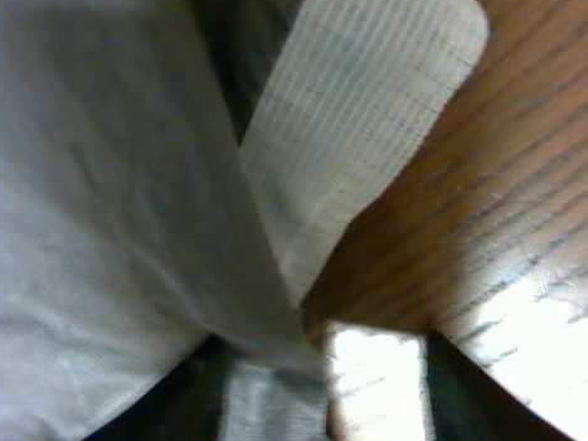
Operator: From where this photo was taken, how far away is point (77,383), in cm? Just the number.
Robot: 12.2
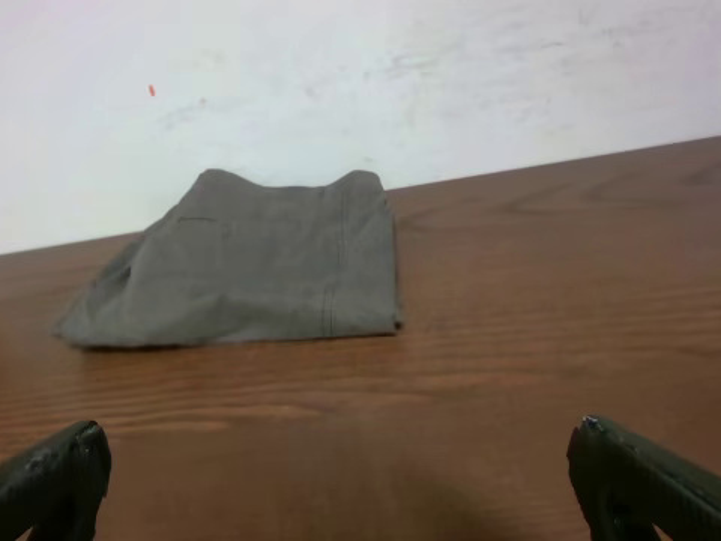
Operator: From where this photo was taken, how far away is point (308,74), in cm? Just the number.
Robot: 53.0
